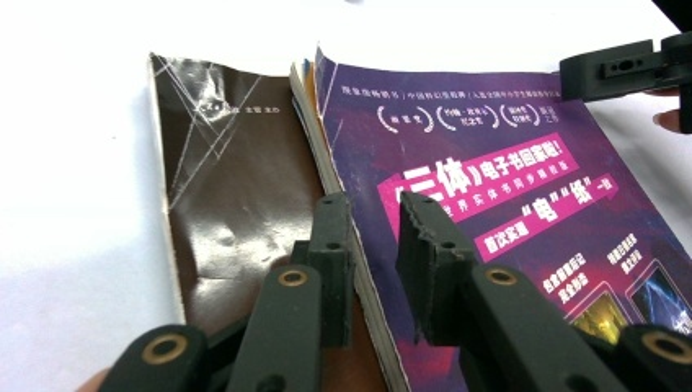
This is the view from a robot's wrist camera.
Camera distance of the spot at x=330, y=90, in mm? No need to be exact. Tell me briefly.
The spot at x=330, y=90 is at a depth of 133 mm.
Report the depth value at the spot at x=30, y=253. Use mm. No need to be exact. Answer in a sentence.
The z-distance from the camera to the spot at x=30, y=253 is 96 mm.
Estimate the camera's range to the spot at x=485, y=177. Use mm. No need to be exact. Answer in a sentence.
The distance between the lens and the spot at x=485, y=177 is 150 mm.
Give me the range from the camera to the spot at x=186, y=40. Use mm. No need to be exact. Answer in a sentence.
Relative to the camera, the spot at x=186, y=40 sits at a depth of 149 mm.
